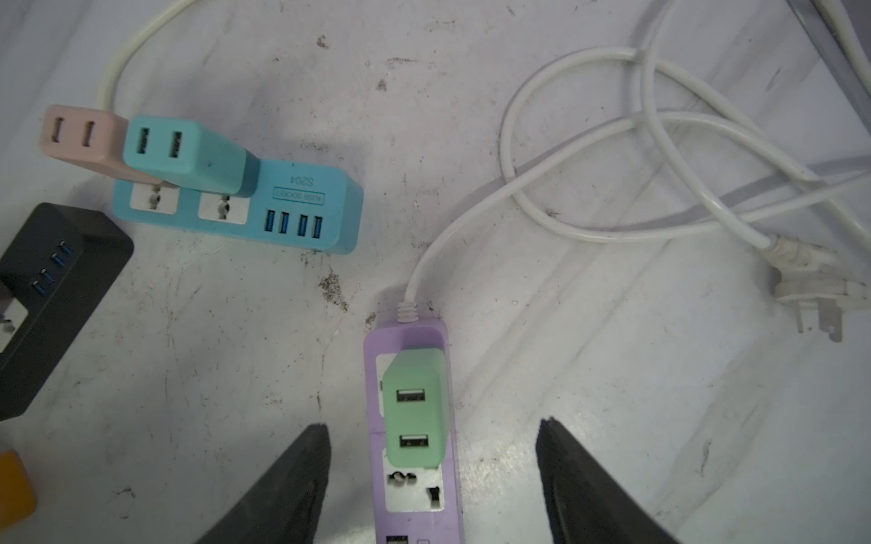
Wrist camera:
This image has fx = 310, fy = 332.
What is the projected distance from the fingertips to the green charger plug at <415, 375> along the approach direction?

Looks like 37 mm.

